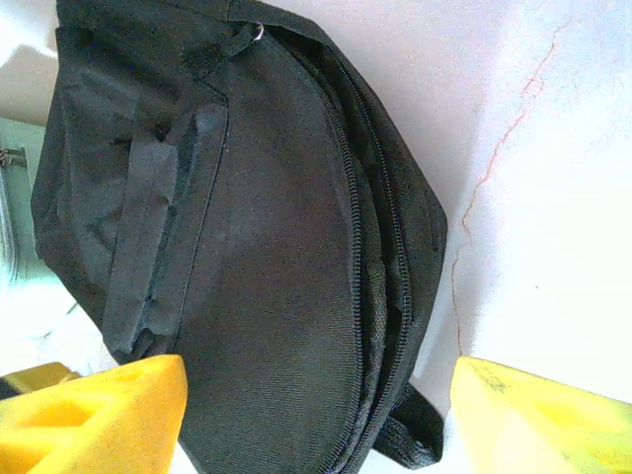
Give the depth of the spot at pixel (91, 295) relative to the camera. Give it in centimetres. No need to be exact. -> Its depth is about 34 centimetres.
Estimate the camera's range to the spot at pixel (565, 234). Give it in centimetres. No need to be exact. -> Depth: 18 centimetres.
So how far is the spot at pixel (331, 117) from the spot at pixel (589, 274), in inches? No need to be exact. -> That's roughly 6 inches.
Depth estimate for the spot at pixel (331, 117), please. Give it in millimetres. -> About 188 millimetres.
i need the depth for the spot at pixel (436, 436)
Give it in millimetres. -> Maybe 217 millimetres.
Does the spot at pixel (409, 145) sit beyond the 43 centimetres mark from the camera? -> no
